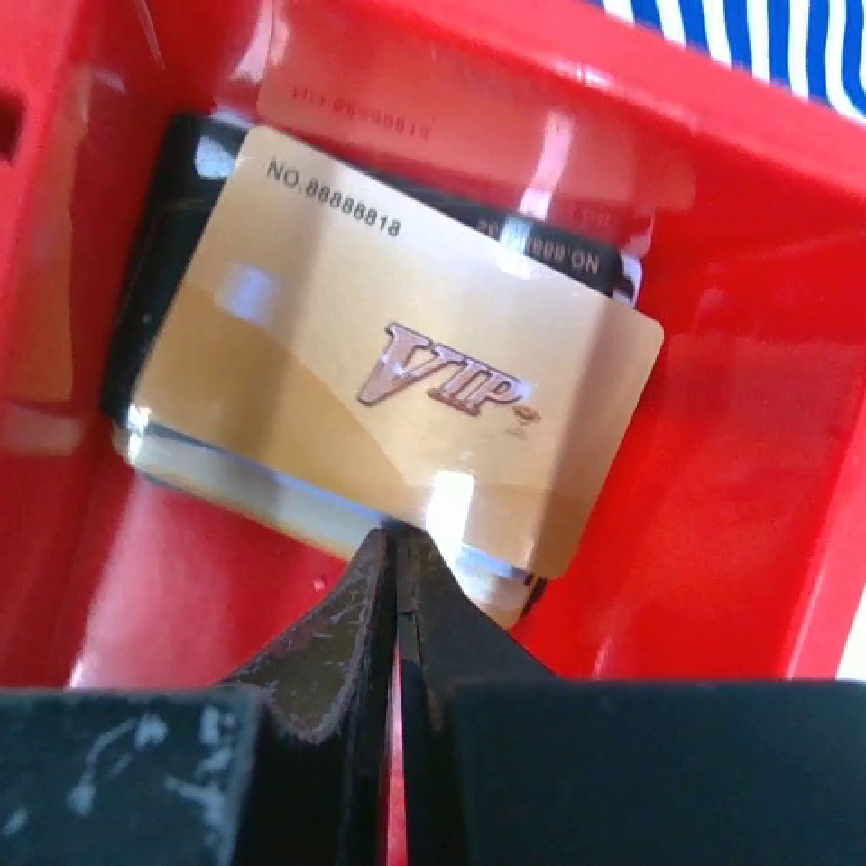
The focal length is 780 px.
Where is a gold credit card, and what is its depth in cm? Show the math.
Location: (381, 356)
Edges: (186, 273), (613, 454)
Span in the image = sqrt((613 - 186)^2 + (454 - 273)^2) = 464 px
Real span ≈ 8.5 cm
Distance from the camera = focal length * real span / span in the image = 780 * 8.5 / 464 = 14.3 cm
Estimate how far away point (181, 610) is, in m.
0.16
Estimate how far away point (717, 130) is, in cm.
10.0
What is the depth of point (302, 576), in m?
0.16
